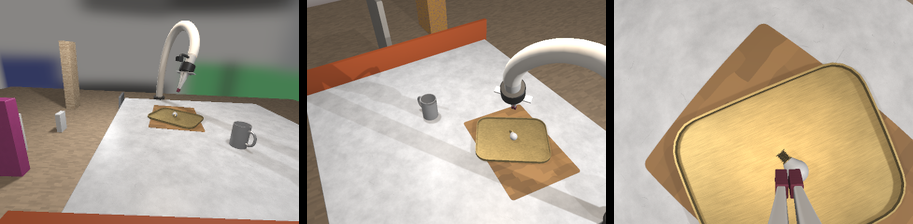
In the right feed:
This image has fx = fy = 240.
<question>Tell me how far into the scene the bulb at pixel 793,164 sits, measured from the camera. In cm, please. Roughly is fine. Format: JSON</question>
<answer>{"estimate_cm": 27}</answer>
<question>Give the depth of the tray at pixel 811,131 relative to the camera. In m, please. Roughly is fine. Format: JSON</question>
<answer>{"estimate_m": 0.30}</answer>
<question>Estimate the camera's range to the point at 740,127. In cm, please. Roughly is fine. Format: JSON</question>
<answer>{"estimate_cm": 31}</answer>
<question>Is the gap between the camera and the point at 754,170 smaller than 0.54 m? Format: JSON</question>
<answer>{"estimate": true}</answer>
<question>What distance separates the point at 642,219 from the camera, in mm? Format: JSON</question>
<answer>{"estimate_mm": 301}</answer>
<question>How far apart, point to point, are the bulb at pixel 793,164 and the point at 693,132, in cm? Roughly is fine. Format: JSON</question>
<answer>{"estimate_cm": 14}</answer>
